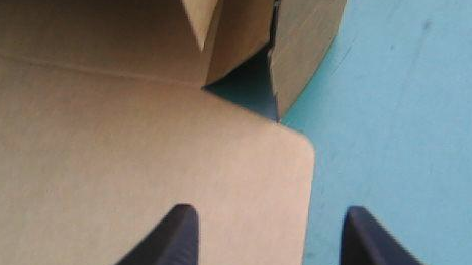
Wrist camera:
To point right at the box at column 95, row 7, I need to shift 14.4 cm left and 0.4 cm up.
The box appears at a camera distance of 42.2 cm.
